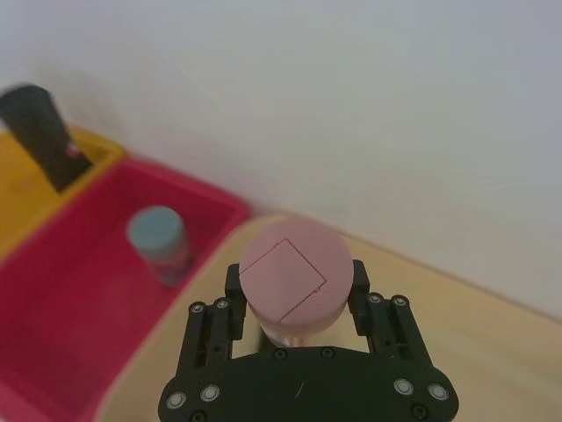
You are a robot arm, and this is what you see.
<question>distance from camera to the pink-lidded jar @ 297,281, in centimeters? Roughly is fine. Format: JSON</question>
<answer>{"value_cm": 15}</answer>
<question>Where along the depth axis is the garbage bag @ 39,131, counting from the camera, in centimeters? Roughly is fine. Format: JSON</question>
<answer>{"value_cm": 34}</answer>
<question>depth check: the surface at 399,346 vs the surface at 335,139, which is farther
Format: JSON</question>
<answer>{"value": "surface at 335,139"}</answer>
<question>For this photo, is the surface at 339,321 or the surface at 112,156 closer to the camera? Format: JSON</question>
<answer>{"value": "surface at 339,321"}</answer>
